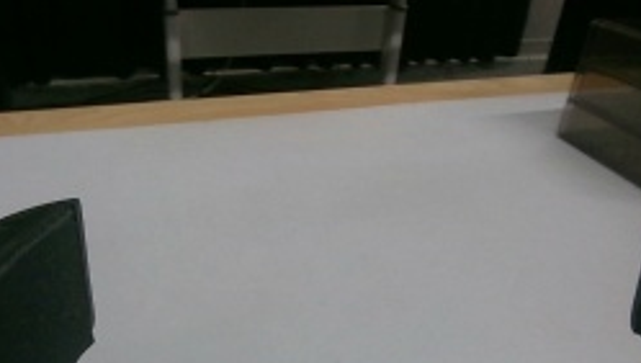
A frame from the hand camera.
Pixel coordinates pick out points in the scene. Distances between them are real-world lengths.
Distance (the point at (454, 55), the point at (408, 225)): 246.1 centimetres
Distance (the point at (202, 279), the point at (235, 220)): 5.9 centimetres
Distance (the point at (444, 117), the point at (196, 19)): 140.8 centimetres
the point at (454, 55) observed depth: 266.8 centimetres
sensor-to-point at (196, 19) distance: 175.5 centimetres
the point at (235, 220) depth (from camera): 34.6 centimetres
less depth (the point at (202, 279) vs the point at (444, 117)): the point at (202, 279)
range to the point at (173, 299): 28.1 centimetres
